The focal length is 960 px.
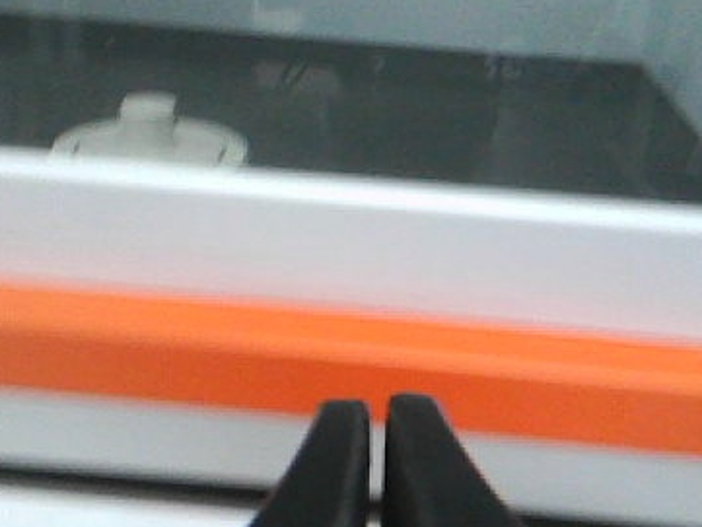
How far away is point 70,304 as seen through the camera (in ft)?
0.892

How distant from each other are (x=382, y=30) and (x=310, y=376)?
2.444 ft

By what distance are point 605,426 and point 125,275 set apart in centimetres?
14.0

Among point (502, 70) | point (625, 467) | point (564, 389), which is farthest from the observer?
point (502, 70)

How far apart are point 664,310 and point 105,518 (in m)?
0.177

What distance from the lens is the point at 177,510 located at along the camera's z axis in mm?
303

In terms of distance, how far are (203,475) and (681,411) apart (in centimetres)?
14.7

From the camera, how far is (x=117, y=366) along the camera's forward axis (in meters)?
0.264

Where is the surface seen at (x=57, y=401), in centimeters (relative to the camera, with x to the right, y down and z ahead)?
(-8.8, 4.1, 29.3)

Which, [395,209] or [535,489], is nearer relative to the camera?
[395,209]

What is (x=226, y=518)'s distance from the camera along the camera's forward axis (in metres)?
0.302

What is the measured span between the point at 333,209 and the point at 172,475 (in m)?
0.109

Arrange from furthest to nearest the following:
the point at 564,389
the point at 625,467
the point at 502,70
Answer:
the point at 502,70 > the point at 625,467 > the point at 564,389

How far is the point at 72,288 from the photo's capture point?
279mm

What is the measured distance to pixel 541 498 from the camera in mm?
299

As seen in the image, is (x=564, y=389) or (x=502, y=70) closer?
(x=564, y=389)

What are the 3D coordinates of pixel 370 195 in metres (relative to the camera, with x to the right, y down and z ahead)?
(0.005, -0.019, 0.260)

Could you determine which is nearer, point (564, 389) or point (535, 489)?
point (564, 389)

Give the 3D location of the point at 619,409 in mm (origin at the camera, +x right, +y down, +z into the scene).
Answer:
(72, 39, 257)

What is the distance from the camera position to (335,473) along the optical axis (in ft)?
0.325

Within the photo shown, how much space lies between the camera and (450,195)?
0.853 ft

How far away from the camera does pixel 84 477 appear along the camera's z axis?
0.313 meters

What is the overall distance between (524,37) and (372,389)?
0.752 meters
